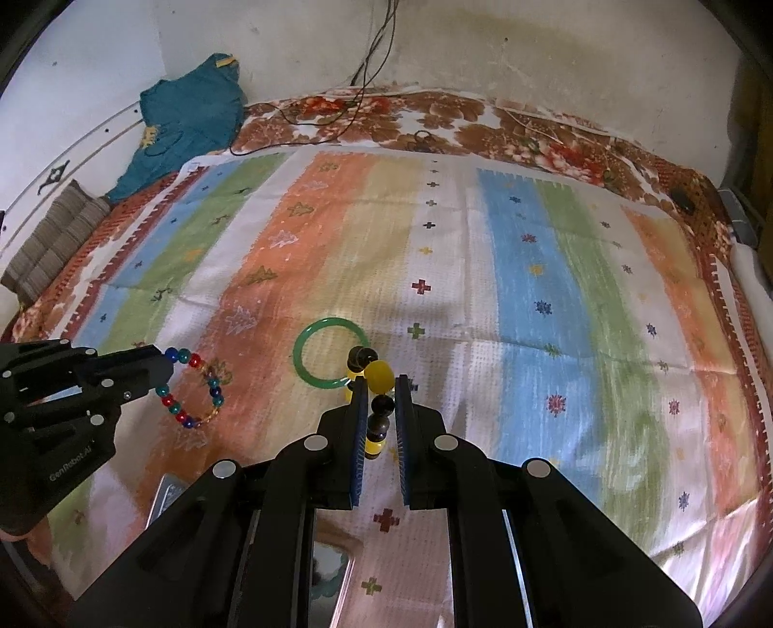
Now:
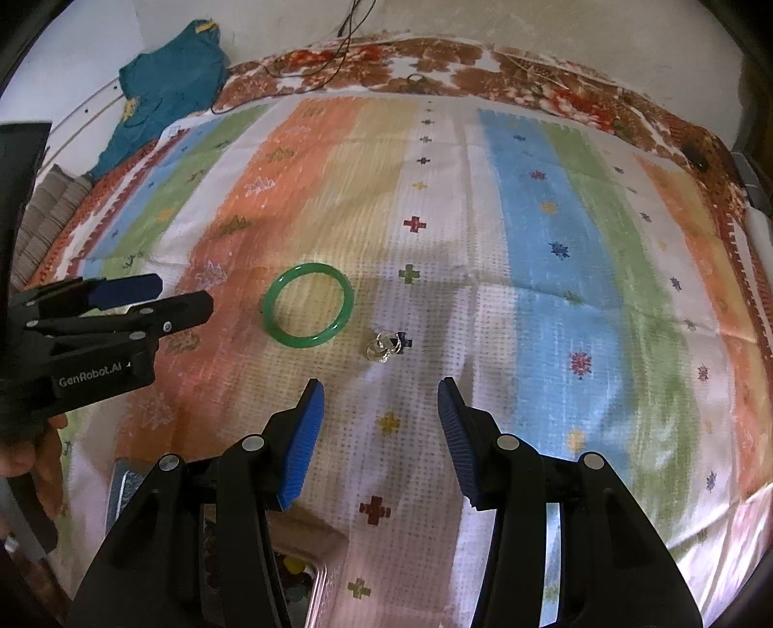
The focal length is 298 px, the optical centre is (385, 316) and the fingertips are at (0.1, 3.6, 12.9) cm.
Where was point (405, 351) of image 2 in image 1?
[412, 394]
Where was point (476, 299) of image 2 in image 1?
[470, 353]
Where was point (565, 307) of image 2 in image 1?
[545, 358]
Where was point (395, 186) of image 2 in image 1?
[404, 249]
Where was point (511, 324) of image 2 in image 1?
[498, 373]
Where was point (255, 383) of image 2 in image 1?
[285, 417]
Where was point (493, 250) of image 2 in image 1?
[486, 310]
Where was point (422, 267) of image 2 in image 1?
[427, 326]
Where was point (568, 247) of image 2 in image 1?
[551, 305]
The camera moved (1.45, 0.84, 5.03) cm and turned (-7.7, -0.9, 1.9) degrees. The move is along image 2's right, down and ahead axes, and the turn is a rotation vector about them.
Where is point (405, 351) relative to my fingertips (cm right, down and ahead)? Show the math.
In image 1: (412, 394)
Lens distortion: small
Without the rotation = (412, 394) rotated by (7.7, 0.9, -1.9) degrees = (418, 352)
Parallax in x = 418 - 405 = 13 px
Pixels from centre = 418 - 385 = 33 px
Depth = (focal length · move right - pixels from centre · move ahead) / parallax = (298 · 1.45 - 33 · 5.03) / 13 = (432.1 - 165.99) / 13 = 266.11 / 13 = 20.5 cm
Right of the camera = (x - centre x) · depth / focal length = (405 - 385) · 20.5 / 298 = 1.4 cm
Down from the camera = (y - centre y) · depth / focal length = (351 - 316) · 20.5 / 298 = 2.4 cm
Offset = (right, down, depth) - fingertips = (1.4, 2.4, 20.5) - (0.1, 3.6, 12.9) = (1.3, -1.2, 7.6) cm
Between the fingers? no
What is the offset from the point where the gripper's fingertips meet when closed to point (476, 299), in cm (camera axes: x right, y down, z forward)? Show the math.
In image 1: (470, 353)
Lens distortion: too large to triangulate
Estimated depth ≈ 21.9 cm
Right of the camera ≈ 6.9 cm
Down from the camera ≈ -1.2 cm
Offset = (right, down, depth) - fingertips = (6.9, -1.2, 21.9) - (0.1, 3.6, 12.9) = (6.8, -4.8, 9.0) cm
Between the fingers? no
